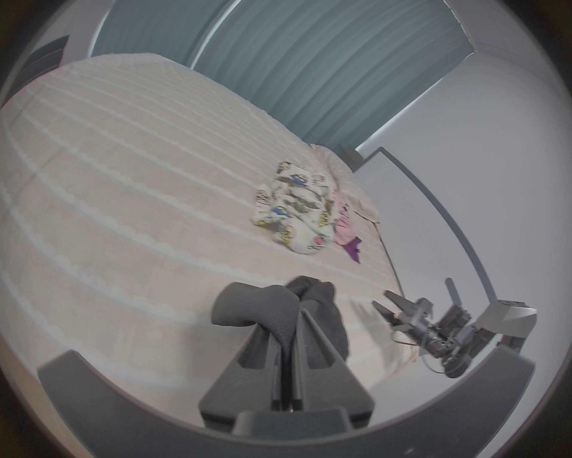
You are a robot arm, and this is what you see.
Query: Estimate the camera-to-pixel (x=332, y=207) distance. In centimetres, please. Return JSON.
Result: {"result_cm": 42.1}
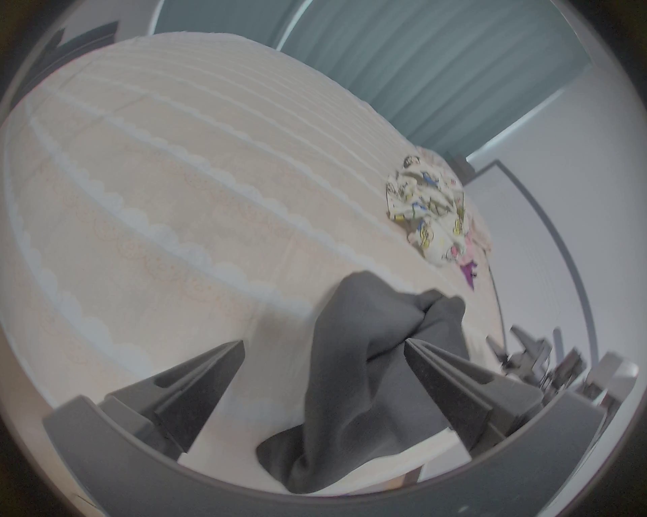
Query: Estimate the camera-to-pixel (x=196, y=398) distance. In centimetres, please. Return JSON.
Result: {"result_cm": 4.9}
